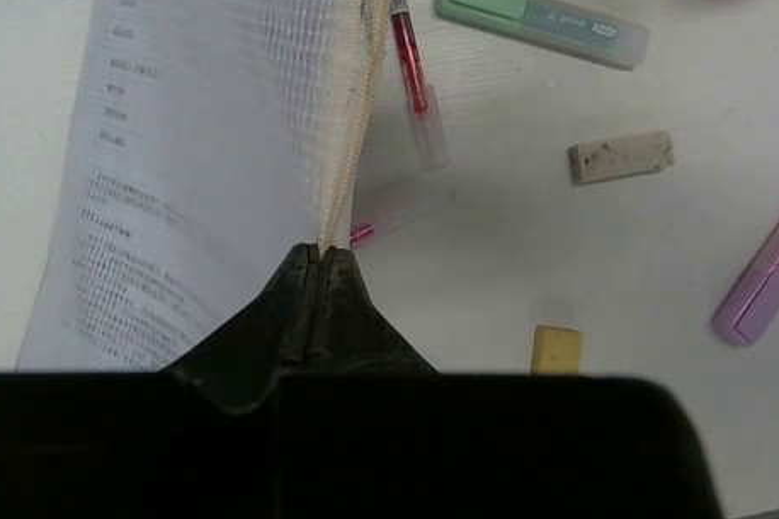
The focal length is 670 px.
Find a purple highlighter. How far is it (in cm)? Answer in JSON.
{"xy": [759, 293], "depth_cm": 36.1}
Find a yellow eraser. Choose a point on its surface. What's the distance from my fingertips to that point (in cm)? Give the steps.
Where the fingertips would meet: pixel (323, 263), depth ≈ 14.9 cm
Yellow eraser: pixel (555, 356), depth ≈ 35.1 cm
Ahead = object depth - fingertip depth = 35.1 - 14.9 = 20.2 cm
Right of the fingertips ≈ 11.5 cm
Down from the fingertips ≈ 7.2 cm
Straight-line distance = sqrt(ahead^2 + right^2 + down^2) = sqrt(20.2^2 + 11.5^2 + 7.2^2) = 24.3 cm
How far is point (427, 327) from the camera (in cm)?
35.6
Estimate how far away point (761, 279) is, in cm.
36.3
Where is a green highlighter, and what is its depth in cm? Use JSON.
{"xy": [494, 7], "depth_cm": 35.0}
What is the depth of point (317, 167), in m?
0.15
